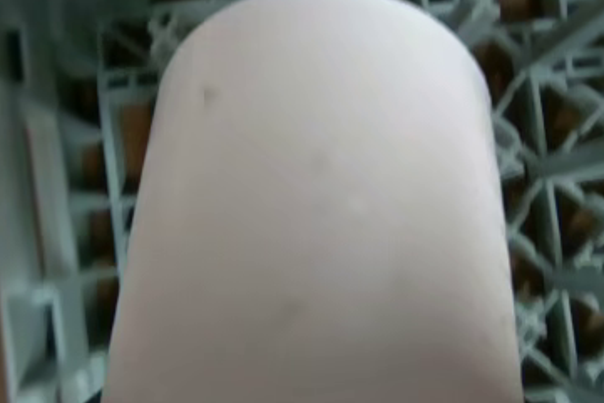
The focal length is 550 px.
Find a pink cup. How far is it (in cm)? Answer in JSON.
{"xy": [312, 233], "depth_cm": 7.7}
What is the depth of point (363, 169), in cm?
8.1
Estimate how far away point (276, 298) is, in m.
0.07
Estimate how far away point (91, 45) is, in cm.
24.5
